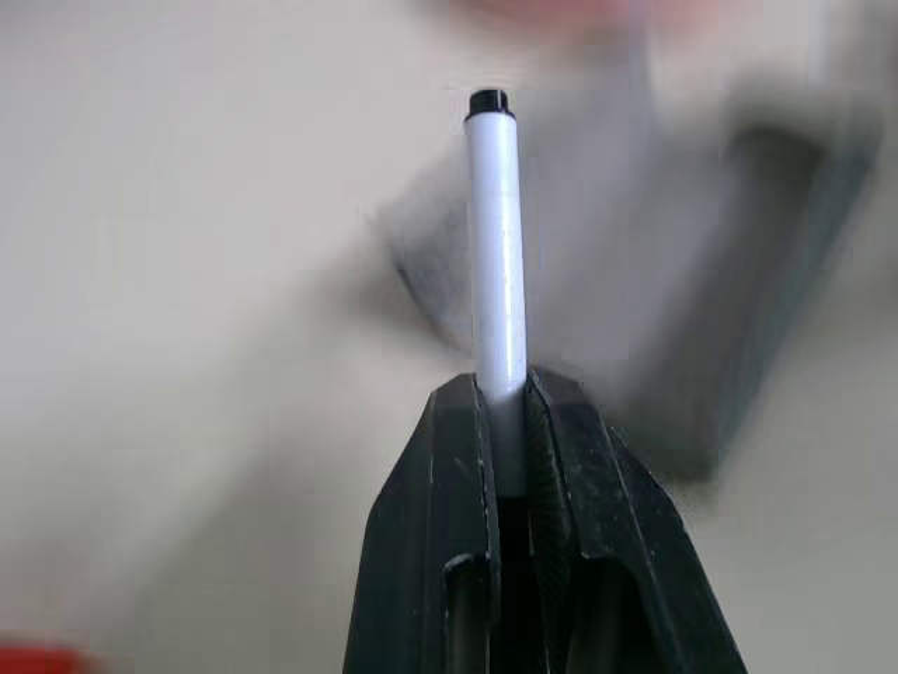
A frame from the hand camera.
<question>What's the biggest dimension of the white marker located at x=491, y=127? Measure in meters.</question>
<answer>0.066</answer>
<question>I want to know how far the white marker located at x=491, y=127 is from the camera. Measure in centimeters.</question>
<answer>9.1</answer>
